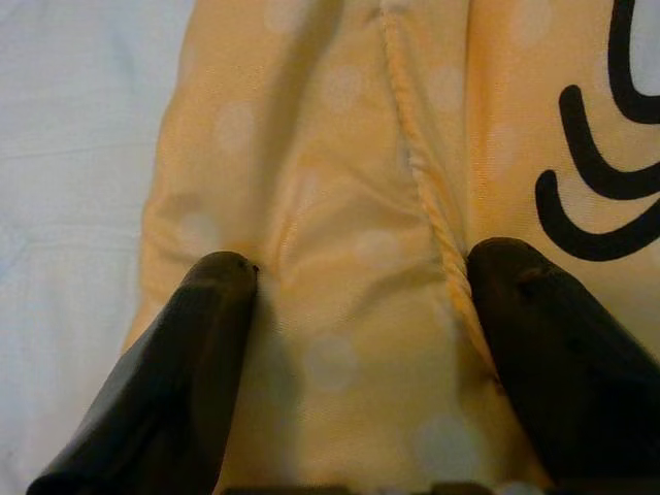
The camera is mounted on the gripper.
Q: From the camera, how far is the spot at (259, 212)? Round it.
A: around 10cm
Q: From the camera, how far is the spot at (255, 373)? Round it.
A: around 9cm
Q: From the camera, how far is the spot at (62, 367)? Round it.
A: around 12cm
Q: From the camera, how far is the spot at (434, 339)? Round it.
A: around 9cm
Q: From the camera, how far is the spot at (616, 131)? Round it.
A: around 10cm
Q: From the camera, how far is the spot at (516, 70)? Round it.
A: around 10cm
